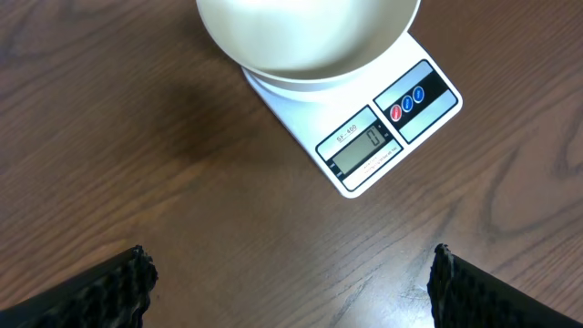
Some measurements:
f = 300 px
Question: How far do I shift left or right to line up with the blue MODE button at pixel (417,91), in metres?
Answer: Right 0.121 metres.

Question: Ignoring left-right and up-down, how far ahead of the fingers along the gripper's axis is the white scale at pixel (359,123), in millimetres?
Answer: 204 millimetres.

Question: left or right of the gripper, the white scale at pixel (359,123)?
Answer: Right.

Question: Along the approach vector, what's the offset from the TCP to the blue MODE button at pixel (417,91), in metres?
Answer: 0.220 metres.

